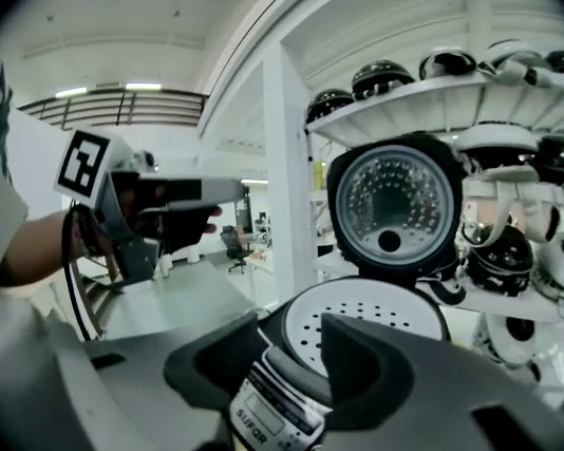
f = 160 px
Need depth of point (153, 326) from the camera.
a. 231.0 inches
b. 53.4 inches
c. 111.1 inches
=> b
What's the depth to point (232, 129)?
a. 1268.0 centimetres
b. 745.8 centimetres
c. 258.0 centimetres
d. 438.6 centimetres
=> c
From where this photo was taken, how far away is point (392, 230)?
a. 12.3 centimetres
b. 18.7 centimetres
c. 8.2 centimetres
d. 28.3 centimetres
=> d
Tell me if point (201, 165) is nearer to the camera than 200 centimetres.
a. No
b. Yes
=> a
